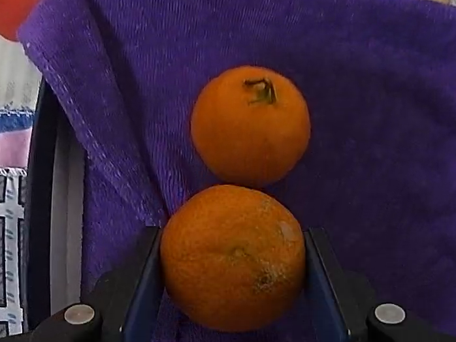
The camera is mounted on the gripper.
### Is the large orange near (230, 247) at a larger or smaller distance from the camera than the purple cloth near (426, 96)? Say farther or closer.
Closer.

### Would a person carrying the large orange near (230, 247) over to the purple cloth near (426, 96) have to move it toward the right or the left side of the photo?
Right.

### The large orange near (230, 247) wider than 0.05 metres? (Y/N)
N.

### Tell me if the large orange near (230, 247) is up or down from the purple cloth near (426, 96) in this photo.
Down.

